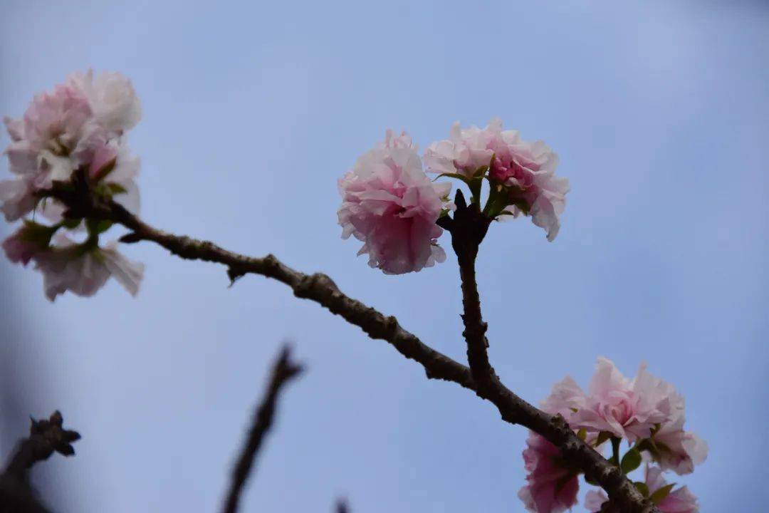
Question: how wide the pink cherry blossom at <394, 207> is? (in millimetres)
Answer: about 40 mm

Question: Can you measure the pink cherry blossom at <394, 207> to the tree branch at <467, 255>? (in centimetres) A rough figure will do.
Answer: about 3 cm

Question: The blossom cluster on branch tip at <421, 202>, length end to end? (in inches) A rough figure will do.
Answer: about 3 in

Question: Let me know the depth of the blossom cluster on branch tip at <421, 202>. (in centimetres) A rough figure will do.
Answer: about 41 cm

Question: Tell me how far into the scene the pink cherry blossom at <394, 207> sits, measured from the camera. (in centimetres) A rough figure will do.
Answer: about 41 cm

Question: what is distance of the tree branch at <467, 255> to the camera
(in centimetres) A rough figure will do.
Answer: about 41 cm

